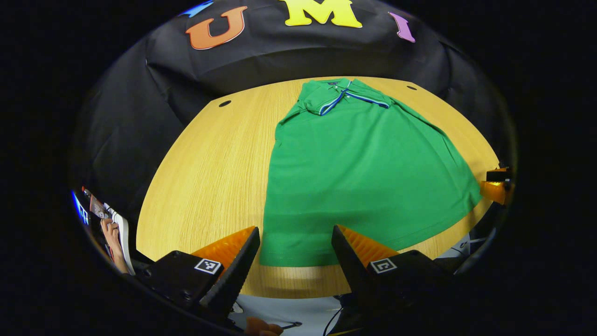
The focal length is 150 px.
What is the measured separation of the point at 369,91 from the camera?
35.1 cm

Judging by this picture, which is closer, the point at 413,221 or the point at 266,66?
the point at 413,221

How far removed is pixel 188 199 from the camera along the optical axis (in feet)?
0.682

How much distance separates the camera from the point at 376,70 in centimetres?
47.2

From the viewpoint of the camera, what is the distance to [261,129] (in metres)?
0.300

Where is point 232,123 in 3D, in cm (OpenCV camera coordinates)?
(-17.1, -14.1, 34.8)

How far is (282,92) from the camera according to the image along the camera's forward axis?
1.473ft

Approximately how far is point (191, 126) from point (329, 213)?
53.3cm

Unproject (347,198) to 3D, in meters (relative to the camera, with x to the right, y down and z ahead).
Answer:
(0.060, 0.037, 0.170)

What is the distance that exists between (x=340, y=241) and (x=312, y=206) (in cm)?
6.5

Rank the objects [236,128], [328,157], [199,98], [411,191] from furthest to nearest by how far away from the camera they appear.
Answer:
1. [199,98]
2. [236,128]
3. [328,157]
4. [411,191]

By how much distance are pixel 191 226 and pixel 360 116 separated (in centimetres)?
38.8

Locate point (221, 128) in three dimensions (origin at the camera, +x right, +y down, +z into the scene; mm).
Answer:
(-200, -128, 344)

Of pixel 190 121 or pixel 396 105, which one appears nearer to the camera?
pixel 396 105

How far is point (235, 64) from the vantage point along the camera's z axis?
44.1 centimetres

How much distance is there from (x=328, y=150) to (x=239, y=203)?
159 millimetres

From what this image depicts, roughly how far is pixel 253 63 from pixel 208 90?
10.52 inches

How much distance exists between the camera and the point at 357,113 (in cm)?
28.3

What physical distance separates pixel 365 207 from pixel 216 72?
2.505ft

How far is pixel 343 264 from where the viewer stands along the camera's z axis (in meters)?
0.097

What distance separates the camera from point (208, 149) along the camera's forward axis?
0.291 meters

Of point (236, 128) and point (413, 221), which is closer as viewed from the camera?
point (413, 221)

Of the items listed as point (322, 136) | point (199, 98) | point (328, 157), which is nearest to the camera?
point (328, 157)
